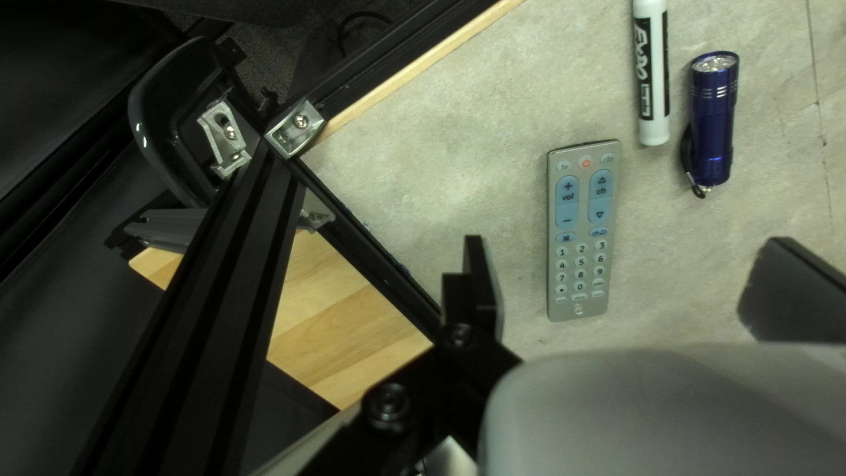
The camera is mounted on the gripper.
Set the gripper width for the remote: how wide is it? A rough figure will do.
48 mm

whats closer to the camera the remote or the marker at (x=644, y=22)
the marker

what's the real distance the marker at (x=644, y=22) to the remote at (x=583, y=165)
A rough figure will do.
88 mm

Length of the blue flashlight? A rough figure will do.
98 mm

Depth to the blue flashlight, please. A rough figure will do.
306 mm

